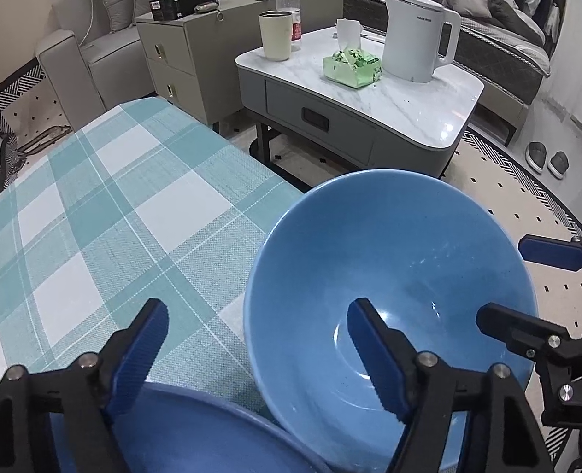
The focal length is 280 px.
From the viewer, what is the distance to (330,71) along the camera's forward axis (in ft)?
1.819

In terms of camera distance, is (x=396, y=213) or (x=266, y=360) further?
(x=396, y=213)

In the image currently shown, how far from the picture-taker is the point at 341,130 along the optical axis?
575mm

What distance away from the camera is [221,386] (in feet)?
0.579

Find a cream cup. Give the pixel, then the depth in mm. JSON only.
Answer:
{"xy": [274, 36], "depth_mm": 572}

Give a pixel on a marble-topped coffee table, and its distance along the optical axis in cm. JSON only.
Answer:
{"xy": [413, 105], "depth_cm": 53.2}

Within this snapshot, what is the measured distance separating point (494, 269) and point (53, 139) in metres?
1.784

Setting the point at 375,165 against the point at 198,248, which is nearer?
the point at 198,248

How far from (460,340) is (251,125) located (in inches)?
41.08

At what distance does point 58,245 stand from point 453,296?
37.5 cm

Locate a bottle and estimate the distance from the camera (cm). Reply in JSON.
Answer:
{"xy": [289, 7], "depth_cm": 56.5}

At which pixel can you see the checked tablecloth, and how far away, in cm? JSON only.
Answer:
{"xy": [85, 204], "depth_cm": 26.3}

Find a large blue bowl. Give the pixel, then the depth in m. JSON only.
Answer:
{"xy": [390, 302], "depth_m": 0.196}

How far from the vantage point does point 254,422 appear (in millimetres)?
91

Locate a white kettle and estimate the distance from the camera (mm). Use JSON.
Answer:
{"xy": [417, 37], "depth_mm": 511}

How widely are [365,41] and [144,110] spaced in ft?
2.575

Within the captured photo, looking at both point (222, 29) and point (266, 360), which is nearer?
point (266, 360)

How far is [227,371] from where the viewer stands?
0.183 metres

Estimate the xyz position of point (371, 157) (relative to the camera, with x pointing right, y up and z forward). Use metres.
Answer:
(0.173, 0.166, 0.569)

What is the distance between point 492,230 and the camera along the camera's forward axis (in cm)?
15.0

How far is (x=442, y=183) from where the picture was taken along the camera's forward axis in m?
0.163

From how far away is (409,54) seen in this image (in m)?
0.555

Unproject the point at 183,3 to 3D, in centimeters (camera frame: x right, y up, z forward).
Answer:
(-27.8, 65.0, 54.5)
